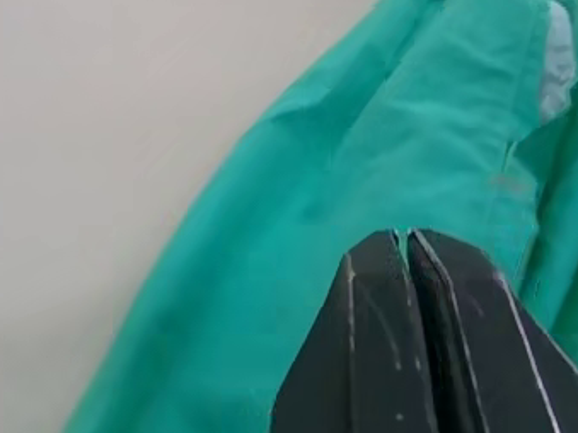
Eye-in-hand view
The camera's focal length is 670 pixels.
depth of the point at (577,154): 23.4 centimetres.
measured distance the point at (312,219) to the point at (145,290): 5.9 centimetres.
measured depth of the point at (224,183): 23.4 centimetres.
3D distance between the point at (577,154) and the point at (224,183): 12.6 centimetres.
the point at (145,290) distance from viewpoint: 21.2 centimetres.
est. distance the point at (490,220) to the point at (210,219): 9.0 centimetres.
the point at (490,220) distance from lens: 20.4 centimetres.
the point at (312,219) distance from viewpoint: 22.6 centimetres.
